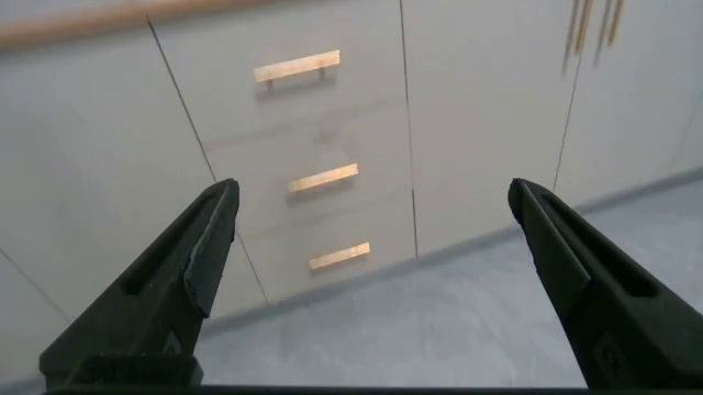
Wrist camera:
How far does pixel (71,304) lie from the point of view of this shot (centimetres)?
About 79.7 centimetres
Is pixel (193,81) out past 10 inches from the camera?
Yes
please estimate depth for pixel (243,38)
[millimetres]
About 608 millimetres
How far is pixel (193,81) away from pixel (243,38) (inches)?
About 4.5 inches
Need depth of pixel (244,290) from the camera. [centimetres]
About 93.3 centimetres
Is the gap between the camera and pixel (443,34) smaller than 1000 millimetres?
Yes
